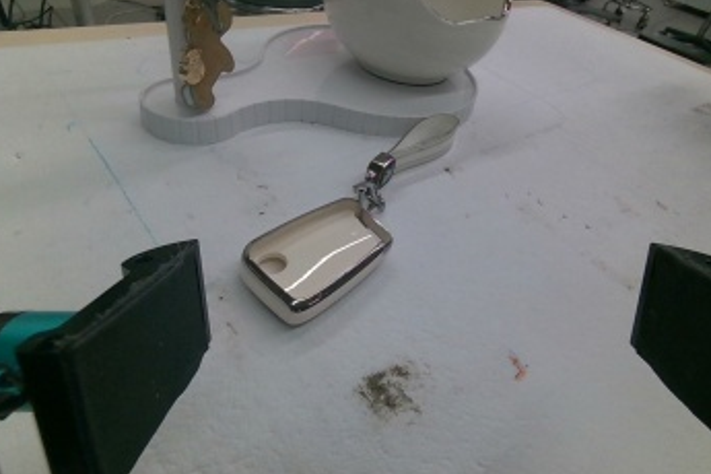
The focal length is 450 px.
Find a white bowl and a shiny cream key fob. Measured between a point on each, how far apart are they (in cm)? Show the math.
White bowl: at (415, 34), depth ≈ 28.7 cm
Shiny cream key fob: at (306, 260), depth ≈ 19.1 cm
Gap across the image ≈ 15.0 cm
Depth gap = 28.7 − 19.1 = 9.6 cm
Distance = √(gap across the image² + depth gap²) = √(15.0² + 9.6²) = 17.8 cm
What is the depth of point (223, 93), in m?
0.28
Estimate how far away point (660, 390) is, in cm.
18.6
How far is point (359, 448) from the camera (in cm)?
14.9
